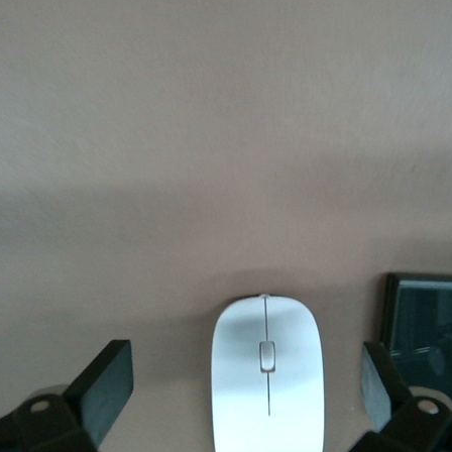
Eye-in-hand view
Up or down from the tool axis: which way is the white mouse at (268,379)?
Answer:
down
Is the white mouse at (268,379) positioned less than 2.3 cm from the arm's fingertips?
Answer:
no
